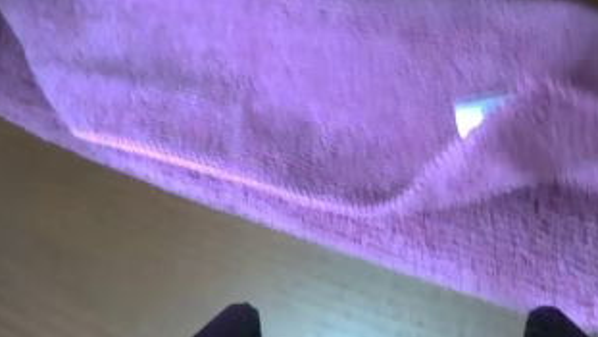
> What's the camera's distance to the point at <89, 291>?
27.6 centimeters
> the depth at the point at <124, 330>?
26.6 centimeters
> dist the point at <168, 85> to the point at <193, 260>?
6.8 centimeters
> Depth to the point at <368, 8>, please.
21.8 centimeters
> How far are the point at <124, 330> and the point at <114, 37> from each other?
11.7 centimeters
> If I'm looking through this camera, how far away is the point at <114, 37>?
26.0 centimeters
